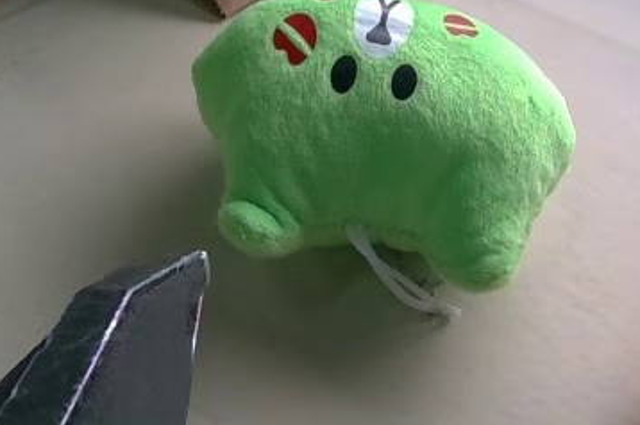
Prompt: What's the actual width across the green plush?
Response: Roughly 68 mm.

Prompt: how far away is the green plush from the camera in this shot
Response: Roughly 170 mm.

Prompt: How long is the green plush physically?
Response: Roughly 98 mm.

